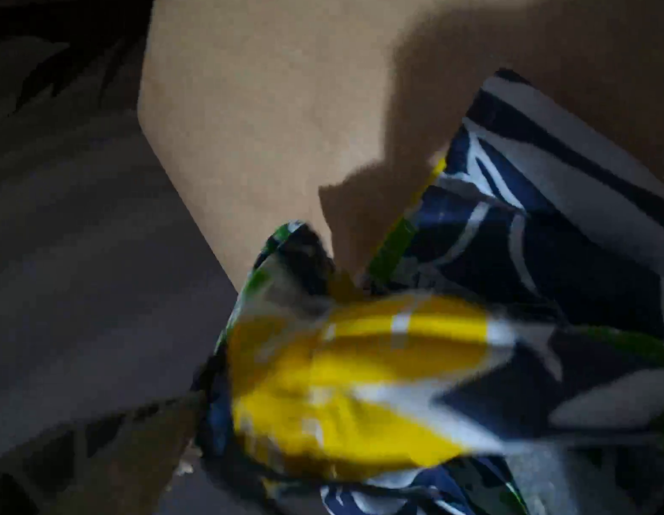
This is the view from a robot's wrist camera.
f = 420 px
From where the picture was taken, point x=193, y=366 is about 31.7 in away.
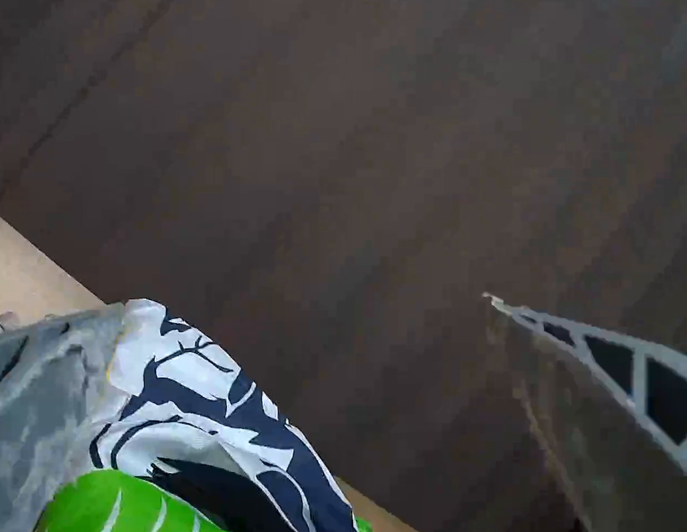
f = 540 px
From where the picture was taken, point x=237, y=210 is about 40.3 in away.
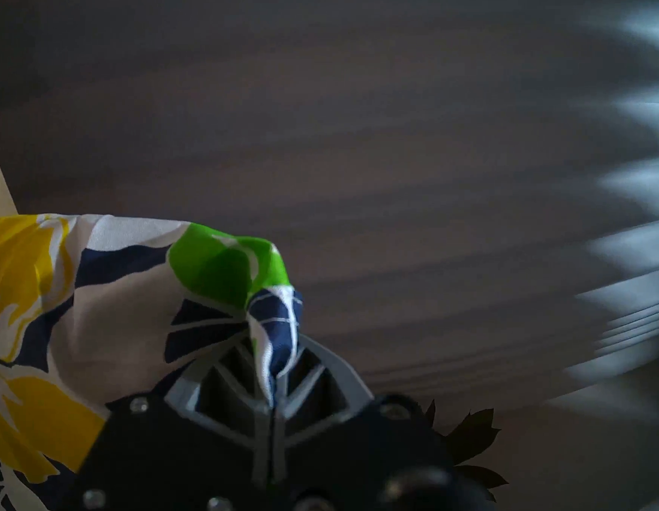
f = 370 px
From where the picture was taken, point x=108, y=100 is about 25.8 in away.
